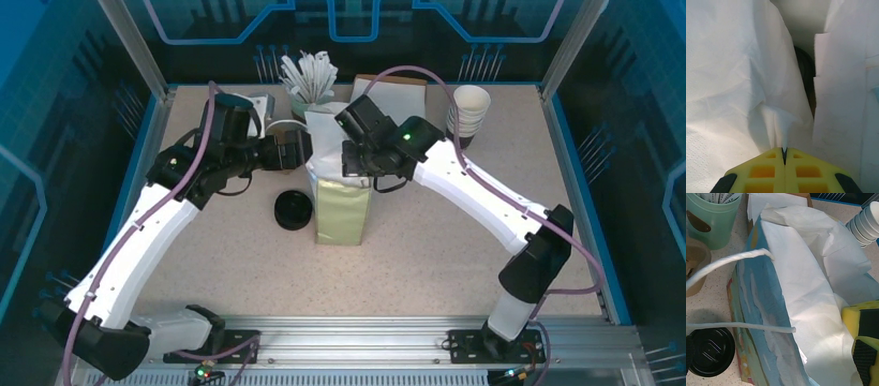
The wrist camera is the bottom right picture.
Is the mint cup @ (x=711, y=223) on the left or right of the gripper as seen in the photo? left
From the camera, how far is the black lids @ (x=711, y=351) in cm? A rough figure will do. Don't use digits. thirty-one centimetres
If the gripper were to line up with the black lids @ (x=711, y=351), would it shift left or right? left
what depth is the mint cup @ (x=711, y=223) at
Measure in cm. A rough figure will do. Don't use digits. thirty-three centimetres
